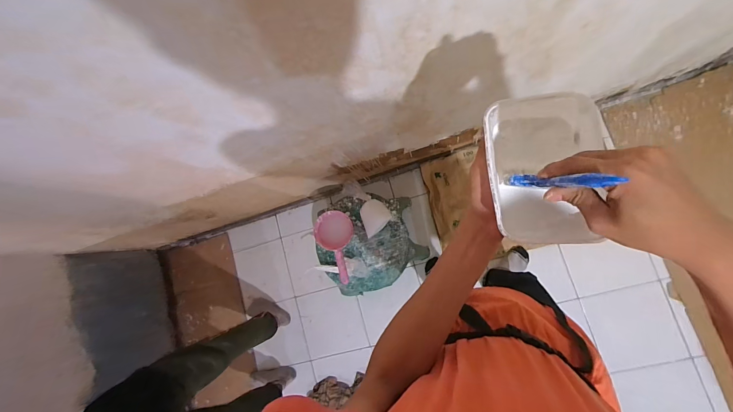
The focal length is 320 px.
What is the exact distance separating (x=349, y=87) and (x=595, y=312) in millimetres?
1292

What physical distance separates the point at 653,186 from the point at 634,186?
0.036 ft

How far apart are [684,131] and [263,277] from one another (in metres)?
1.93

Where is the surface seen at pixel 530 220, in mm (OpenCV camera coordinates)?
(193, 17, 373)

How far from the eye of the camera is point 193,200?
109.5cm

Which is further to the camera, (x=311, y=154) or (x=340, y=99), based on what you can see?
(x=311, y=154)

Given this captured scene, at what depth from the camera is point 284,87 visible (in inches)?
23.42

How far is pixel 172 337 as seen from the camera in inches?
67.69

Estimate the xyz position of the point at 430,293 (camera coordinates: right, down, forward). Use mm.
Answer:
(83, 114, 414)

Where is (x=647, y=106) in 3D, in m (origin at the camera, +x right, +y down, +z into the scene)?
(1.177, -0.418, 1.328)

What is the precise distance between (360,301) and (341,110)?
98.6cm

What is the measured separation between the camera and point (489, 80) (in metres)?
0.81

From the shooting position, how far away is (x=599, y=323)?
1.24 m

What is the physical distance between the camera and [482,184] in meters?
0.39

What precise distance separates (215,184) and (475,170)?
86.9cm

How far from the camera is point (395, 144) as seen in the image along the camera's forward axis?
111.7 centimetres

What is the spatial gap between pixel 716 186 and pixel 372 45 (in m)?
1.53

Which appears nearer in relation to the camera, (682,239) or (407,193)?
(682,239)

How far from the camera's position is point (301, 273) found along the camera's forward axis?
1.56m

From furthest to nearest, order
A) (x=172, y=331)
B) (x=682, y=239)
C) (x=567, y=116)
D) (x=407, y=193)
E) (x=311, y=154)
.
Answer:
(x=172, y=331) > (x=407, y=193) > (x=311, y=154) > (x=567, y=116) > (x=682, y=239)

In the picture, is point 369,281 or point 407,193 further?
point 407,193

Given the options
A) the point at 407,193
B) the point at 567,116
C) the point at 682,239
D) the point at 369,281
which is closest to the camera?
the point at 682,239

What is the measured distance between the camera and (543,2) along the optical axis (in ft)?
1.81
